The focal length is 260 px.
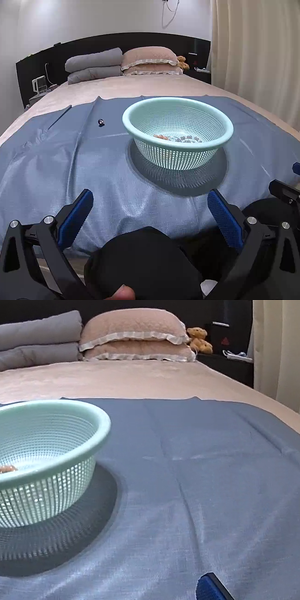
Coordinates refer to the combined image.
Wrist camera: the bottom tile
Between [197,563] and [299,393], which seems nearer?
[197,563]

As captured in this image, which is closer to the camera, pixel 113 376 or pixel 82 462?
pixel 82 462

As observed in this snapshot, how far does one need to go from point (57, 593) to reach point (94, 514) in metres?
0.091

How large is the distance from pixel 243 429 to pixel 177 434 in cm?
13.8

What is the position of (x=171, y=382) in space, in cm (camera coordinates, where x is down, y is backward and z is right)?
(-22.8, -86.1, 7.8)

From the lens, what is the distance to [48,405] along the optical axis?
1.072 ft

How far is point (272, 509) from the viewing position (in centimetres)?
27.5

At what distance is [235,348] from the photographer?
6.171 feet

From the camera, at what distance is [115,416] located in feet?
1.665

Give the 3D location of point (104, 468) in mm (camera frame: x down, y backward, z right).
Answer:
(23, -330, -58)

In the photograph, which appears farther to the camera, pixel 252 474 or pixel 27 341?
pixel 27 341

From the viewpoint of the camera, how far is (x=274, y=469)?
35.1cm

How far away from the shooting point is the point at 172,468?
339 millimetres

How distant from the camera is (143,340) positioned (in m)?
1.490

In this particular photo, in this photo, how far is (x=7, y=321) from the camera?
1.586m

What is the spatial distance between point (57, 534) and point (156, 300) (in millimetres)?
1909

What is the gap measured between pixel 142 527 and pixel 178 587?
7.0cm
